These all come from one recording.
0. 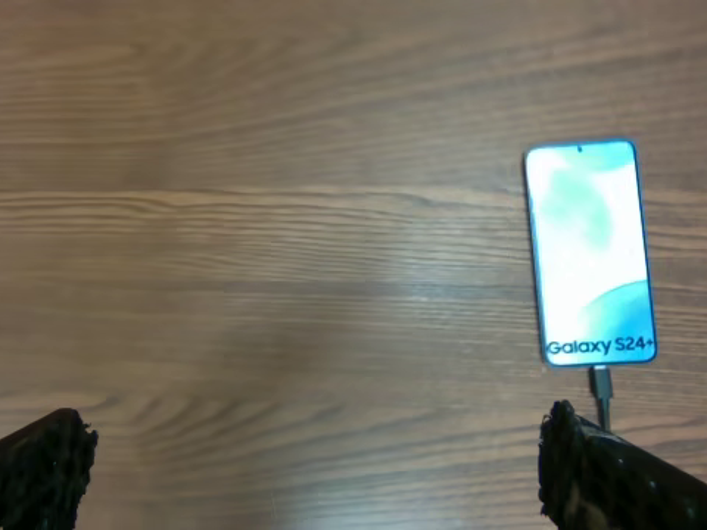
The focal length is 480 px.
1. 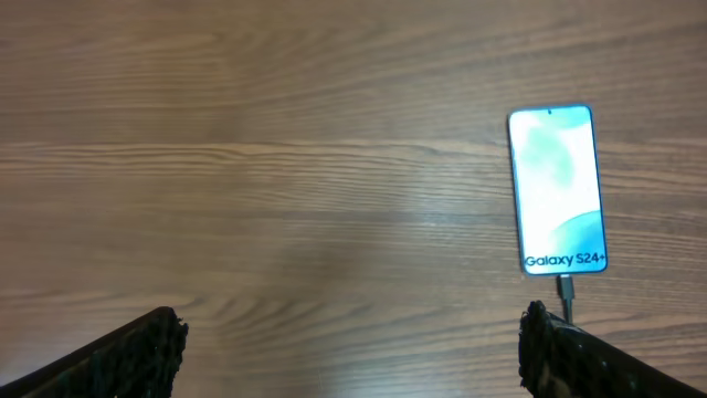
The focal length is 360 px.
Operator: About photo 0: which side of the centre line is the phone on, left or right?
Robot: right
